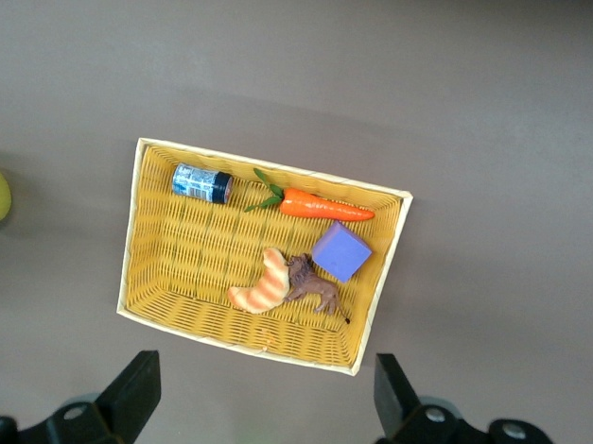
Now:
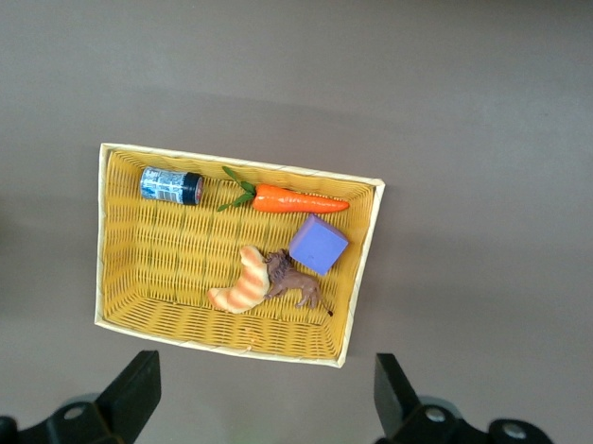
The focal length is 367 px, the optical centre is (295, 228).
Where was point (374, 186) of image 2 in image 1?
[401, 198]
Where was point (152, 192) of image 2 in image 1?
[184, 188]
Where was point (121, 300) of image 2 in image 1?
[143, 292]
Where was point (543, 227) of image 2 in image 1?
[569, 251]
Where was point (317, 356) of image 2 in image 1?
[331, 362]
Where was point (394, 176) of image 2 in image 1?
[421, 189]
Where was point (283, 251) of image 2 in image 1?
[305, 256]
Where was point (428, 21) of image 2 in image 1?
[467, 39]
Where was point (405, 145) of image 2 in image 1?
[434, 160]
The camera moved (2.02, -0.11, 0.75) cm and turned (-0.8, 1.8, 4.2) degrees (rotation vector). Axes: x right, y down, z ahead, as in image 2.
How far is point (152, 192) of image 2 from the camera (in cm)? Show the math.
Match in image 1: (184, 188)
Lens distortion: small
Without the rotation = (184, 188) rotated by (0.8, -1.8, -4.2) degrees = (168, 191)
Disparity in x = 168 - 152 = 16 px
Pixels from centre = 168 - 295 = -127 px
Depth = (focal length * move right - pixels from centre * move ahead) / disparity = (367 * 2.02 - (-127) * 0.75) / 16 = (741.34 - (-95.25)) / 16 = 836.59 / 16 = 52.3 cm
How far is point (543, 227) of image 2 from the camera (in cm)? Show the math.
Match in image 1: (569, 251)
Lens distortion: small
Without the rotation = (569, 251) rotated by (0.8, -1.8, -4.2) degrees = (552, 226)
Disparity in x = 552 - 543 = 9 px, too small to triangulate
Estimated depth ~ 57.3 cm
